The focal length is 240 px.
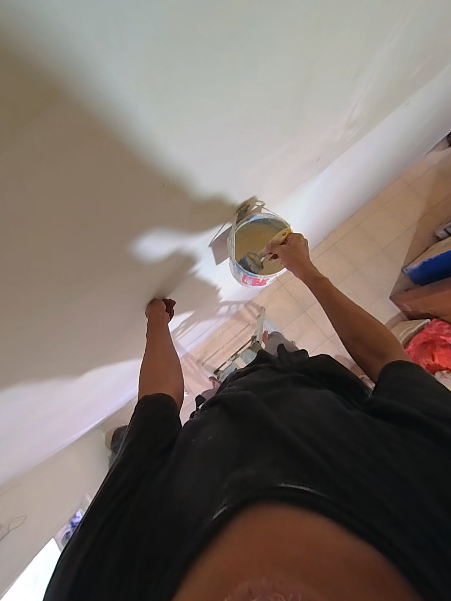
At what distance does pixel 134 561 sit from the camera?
0.642ft

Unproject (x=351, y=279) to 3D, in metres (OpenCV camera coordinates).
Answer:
(1.310, -0.220, 2.457)

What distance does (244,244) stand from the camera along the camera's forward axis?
799mm

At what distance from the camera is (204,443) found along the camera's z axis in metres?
0.309

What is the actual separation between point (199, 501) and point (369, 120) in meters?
0.940

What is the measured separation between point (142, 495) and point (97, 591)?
2.71 inches

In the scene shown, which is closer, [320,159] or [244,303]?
[320,159]

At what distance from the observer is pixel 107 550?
0.676 feet

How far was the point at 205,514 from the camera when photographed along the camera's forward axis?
8.40 inches

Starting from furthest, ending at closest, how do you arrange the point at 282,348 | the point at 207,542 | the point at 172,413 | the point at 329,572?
the point at 282,348 → the point at 172,413 → the point at 207,542 → the point at 329,572

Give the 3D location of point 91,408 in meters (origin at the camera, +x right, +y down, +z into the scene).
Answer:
(-0.999, 0.804, 1.763)

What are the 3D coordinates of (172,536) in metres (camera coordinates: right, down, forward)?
(-0.045, 0.204, 0.205)

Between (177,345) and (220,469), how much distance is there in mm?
2146

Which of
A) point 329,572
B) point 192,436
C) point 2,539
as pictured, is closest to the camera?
point 329,572

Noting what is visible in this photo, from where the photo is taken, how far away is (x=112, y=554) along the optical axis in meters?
0.203

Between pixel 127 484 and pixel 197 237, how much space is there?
481mm

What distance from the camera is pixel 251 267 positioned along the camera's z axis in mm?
670

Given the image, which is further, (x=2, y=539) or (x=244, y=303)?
(x=244, y=303)

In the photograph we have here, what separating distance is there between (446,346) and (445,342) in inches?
1.43

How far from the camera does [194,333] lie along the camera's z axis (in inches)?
94.67

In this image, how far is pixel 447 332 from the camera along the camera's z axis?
1966 millimetres

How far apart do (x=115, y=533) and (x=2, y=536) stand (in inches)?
78.37

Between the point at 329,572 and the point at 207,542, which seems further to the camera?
the point at 207,542
